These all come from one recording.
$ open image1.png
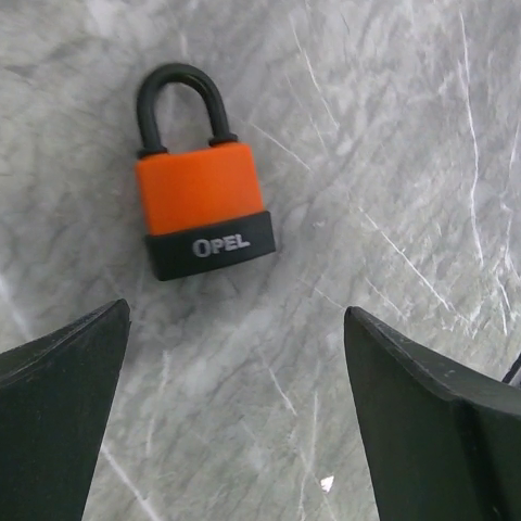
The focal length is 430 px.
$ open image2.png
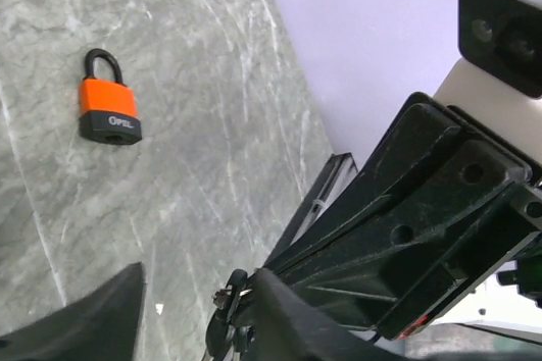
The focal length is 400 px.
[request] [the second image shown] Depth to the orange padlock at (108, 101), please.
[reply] 11.5 in
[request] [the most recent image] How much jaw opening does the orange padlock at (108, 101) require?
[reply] 1.7 in
